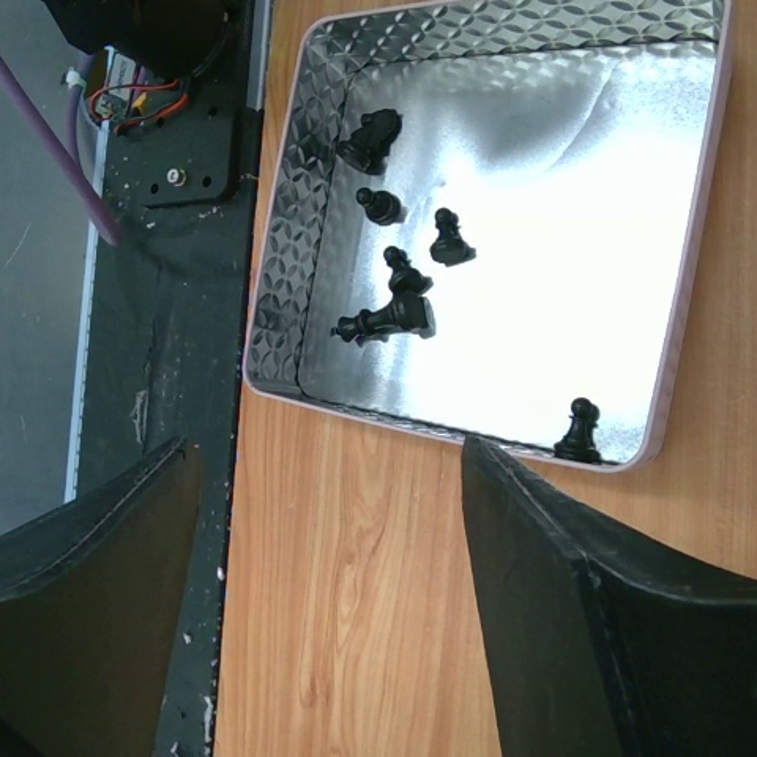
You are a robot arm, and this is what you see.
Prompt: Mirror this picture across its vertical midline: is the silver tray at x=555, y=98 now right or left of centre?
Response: Left.

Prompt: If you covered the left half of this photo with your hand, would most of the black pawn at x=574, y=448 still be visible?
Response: Yes.

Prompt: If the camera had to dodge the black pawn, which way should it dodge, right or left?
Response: Left.

